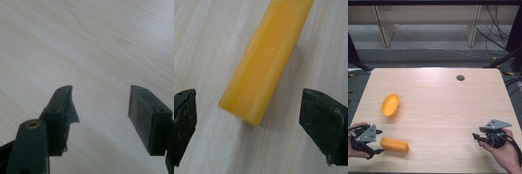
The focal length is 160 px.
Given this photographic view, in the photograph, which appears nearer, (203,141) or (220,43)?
(203,141)

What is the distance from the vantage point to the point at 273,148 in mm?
160

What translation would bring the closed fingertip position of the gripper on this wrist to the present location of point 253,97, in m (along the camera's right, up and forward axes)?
(0.003, 0.000, 0.001)

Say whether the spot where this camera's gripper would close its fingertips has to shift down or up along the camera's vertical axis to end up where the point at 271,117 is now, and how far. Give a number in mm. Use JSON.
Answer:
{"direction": "down", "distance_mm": 24}

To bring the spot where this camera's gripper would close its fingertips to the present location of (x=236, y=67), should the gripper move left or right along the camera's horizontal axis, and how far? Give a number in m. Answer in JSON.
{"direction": "left", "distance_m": 0.021}

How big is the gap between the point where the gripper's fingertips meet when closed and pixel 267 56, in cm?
3.5

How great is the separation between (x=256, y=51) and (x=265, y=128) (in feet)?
0.27

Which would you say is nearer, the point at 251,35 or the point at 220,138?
the point at 220,138

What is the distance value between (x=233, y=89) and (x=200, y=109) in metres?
0.07

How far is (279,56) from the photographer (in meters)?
0.12

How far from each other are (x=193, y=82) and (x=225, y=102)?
84 mm

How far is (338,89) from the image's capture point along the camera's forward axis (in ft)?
0.57

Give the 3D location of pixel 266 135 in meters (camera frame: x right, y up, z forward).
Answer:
(0.005, -0.049, 0.163)

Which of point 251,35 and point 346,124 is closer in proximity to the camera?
point 346,124

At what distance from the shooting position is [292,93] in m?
0.17

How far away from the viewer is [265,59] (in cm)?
12.2

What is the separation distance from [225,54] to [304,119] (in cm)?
12.5

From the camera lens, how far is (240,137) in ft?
0.53

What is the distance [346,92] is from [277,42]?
97 millimetres

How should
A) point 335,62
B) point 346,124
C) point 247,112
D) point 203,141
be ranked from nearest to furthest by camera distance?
point 346,124 → point 247,112 → point 203,141 → point 335,62

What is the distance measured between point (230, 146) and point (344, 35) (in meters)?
0.17

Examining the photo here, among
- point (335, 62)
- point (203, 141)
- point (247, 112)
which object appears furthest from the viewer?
point (335, 62)

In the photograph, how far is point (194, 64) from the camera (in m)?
0.18

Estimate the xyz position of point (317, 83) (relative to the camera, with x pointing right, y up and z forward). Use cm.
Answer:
(5.9, 0.4, 17.7)

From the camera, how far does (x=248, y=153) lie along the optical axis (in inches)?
6.24

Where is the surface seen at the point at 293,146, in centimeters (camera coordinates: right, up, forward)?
(3.1, -5.9, 16.0)

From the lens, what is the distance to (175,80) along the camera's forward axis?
0.586 feet
